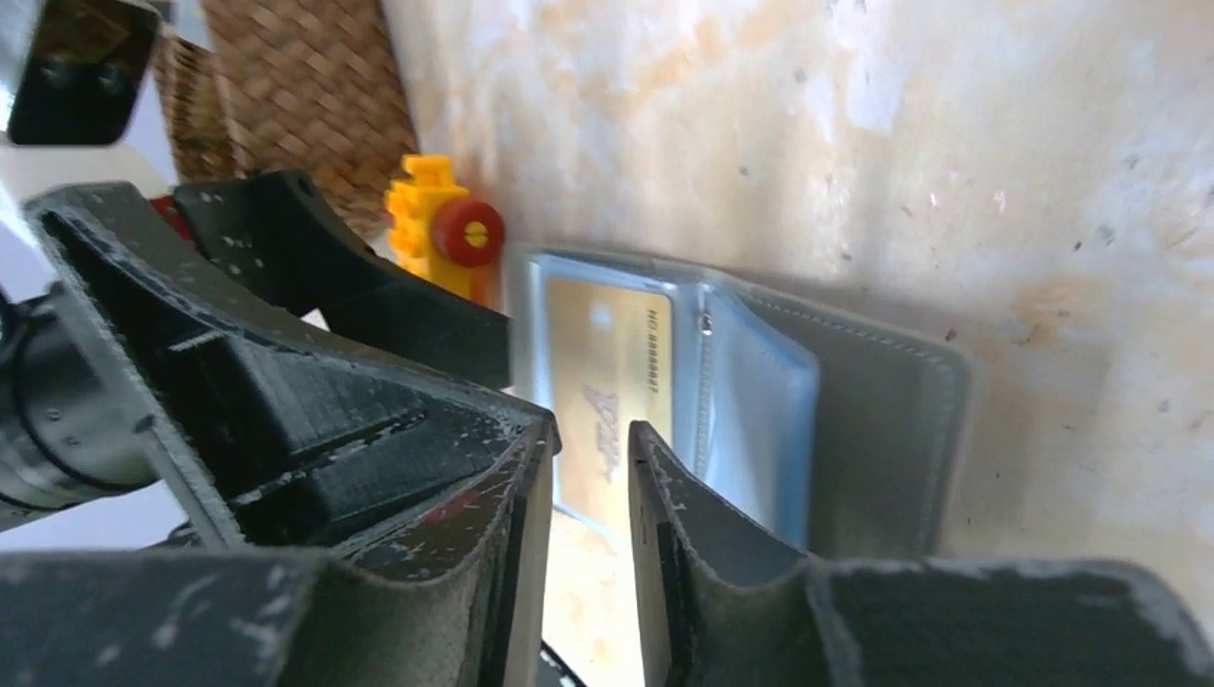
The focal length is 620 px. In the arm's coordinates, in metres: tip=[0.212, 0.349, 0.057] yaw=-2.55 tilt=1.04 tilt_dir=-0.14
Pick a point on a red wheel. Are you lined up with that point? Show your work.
Red wheel: at (465, 225)
Spot straight below the gripper: (701, 400)
Error right in the picture ~ -0.117 m
Error up in the picture ~ 0.043 m
Picture right, in the arm's axes = (cos(yaw), sin(yaw)) = (cos(-2.55), sin(-2.55)) = (-0.830, -0.558)
Picture up, in the arm's axes = (-sin(yaw), cos(yaw)) = (0.558, -0.830)
Move = error right * picture right + error up * picture up = -0.117 * (-0.830, -0.558) + 0.043 * (0.558, -0.830) = (0.121, 0.030) m
Goal = tip + move = (0.212, 0.349) + (0.121, 0.030) = (0.333, 0.379) m
Length of the move = sqrt(0.121**2 + 0.030**2) = 0.125 m
Lined up (within 0.02 m)? 0.125 >= 0.02, so no
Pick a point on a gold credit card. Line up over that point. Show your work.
Gold credit card: at (609, 321)
Spot straight below the gripper: (701, 400)
Error right in the picture ~ -0.034 m
Error up in the picture ~ 0.018 m
Picture right, in the arm's axes = (cos(yaw), sin(yaw)) = (cos(-2.55), sin(-2.55)) = (-0.830, -0.558)
Picture up, in the arm's axes = (-sin(yaw), cos(yaw)) = (0.558, -0.830)
Move = error right * picture right + error up * picture up = -0.034 * (-0.830, -0.558) + 0.018 * (0.558, -0.830) = (0.038, 0.004) m
Goal = tip + move = (0.212, 0.349) + (0.038, 0.004) = (0.250, 0.353) m
Length of the move = sqrt(0.038**2 + 0.004**2) = 0.038 m
Lined up before the move (within 0.02 m)? 0.038 >= 0.02, so no
